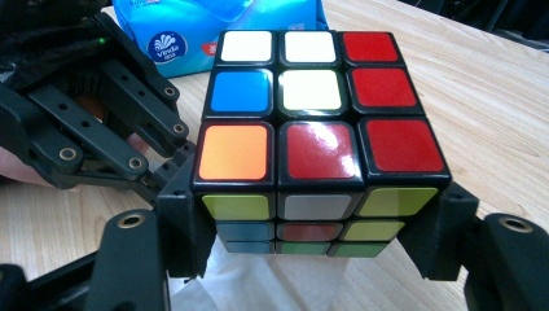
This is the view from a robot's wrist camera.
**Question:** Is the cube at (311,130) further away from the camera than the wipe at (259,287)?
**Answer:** no

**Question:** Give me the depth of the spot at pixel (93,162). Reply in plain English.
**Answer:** The spot at pixel (93,162) is at a depth of 0.109m.

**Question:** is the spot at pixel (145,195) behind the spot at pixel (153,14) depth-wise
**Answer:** no

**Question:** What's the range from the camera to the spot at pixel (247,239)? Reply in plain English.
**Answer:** Looking through the camera, the spot at pixel (247,239) is about 0.080m away.

